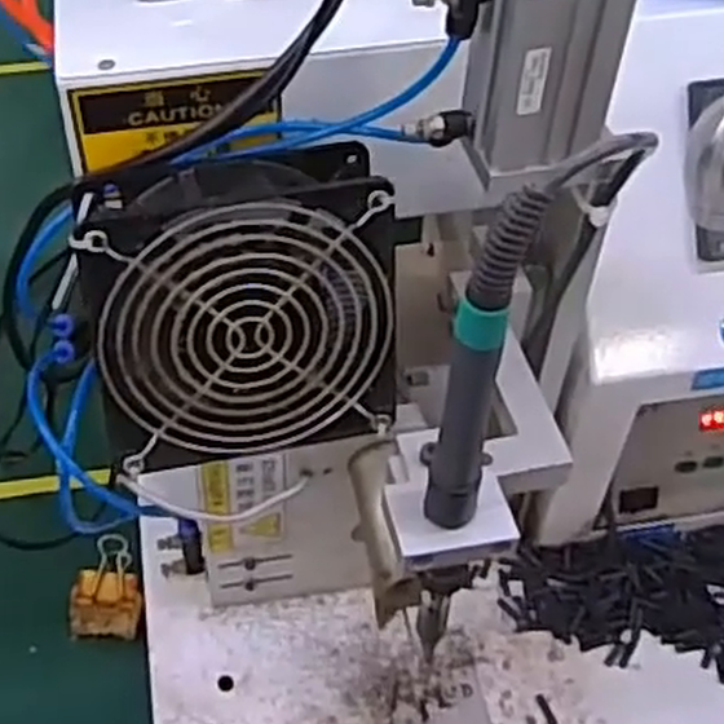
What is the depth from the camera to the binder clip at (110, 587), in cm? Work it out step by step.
Edges: (106, 535), (106, 640)
Actual size across the view ≈ 5.6 cm
Apparent size = 640 - 535 = 105 px
Focal length ≈ 1030 px
Depth = focal length × actual size / apparent size = 1030 × 5.6 / 105 = 54.9 cm
